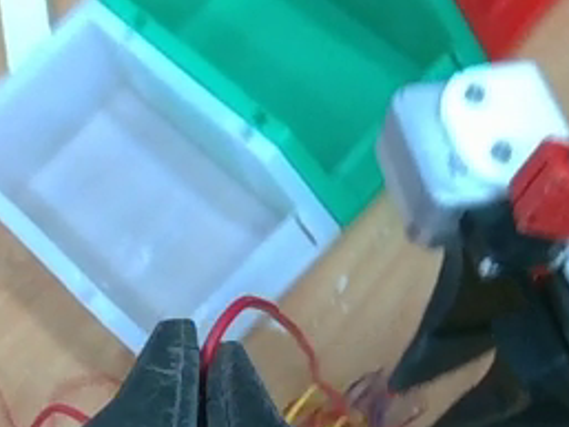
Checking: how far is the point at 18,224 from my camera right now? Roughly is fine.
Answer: 47 centimetres
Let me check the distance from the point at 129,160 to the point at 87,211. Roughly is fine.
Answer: 4 centimetres
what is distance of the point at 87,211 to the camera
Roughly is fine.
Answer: 55 centimetres
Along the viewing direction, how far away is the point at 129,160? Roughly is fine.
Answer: 56 centimetres
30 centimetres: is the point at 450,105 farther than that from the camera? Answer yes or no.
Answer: no
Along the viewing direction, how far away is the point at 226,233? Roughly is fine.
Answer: 54 centimetres
